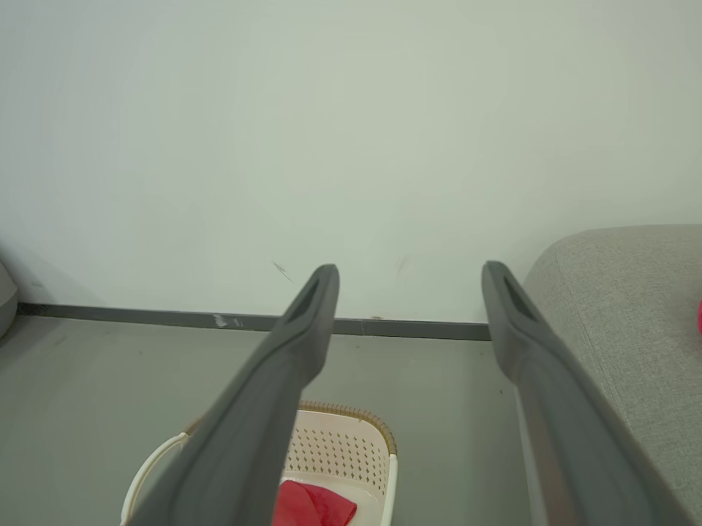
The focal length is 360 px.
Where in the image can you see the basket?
(355, 446)

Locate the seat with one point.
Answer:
(644,321)

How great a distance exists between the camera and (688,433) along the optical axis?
7.24 inches

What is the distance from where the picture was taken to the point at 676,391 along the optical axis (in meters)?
0.211

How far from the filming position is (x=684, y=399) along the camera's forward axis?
0.203 meters

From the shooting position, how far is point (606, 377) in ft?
0.821

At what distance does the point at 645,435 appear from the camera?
0.199 metres

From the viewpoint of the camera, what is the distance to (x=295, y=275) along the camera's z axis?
56.6 centimetres
